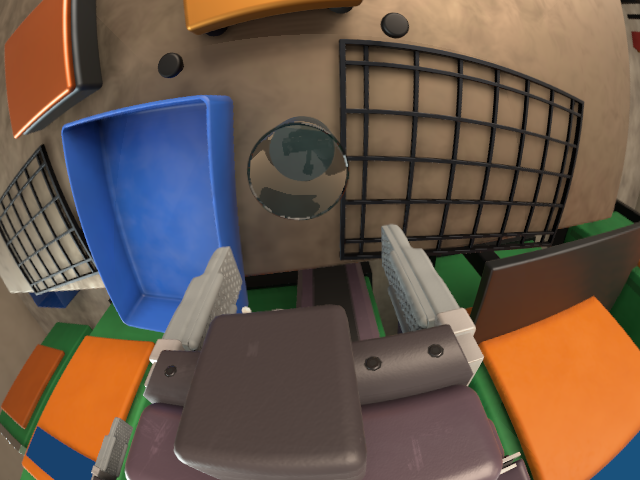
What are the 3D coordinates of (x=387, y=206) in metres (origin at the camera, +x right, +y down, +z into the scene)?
(0.101, -0.050, 0.381)

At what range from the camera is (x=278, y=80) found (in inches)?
11.33

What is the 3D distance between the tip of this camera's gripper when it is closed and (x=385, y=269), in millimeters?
48

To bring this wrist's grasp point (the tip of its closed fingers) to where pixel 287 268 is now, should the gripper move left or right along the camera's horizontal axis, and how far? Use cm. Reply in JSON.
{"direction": "left", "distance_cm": 4.6}

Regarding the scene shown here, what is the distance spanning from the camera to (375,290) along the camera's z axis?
5.217 ft

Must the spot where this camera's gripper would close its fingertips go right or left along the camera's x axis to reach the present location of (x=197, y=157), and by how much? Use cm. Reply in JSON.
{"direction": "left", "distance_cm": 16.3}

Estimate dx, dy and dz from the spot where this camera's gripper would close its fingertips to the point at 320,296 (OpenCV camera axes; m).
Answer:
(0.009, 0.176, 0.689)

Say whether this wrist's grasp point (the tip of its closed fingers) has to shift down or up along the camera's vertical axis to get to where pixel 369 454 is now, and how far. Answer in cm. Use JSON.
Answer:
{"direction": "down", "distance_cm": 3.5}

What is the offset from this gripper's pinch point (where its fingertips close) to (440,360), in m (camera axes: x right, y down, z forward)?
(0.040, 0.023, -0.098)

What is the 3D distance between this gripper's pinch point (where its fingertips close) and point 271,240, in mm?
255

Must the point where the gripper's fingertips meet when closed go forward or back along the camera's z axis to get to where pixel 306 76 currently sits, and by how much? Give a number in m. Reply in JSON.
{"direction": "forward", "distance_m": 0.129}

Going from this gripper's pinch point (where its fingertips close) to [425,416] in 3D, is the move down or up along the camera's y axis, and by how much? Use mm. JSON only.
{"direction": "down", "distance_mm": 30}

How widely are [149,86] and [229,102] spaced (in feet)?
0.457

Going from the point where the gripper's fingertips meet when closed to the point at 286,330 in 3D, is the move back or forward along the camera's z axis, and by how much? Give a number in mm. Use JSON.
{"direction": "back", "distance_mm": 108}

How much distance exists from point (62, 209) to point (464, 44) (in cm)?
76.7

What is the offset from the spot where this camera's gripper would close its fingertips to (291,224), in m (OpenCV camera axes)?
(-0.035, -0.033, 0.233)

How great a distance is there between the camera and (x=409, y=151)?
0.340 m

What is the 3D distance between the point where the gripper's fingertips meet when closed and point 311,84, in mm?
247

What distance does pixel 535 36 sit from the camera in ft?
0.751

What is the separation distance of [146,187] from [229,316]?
393 mm
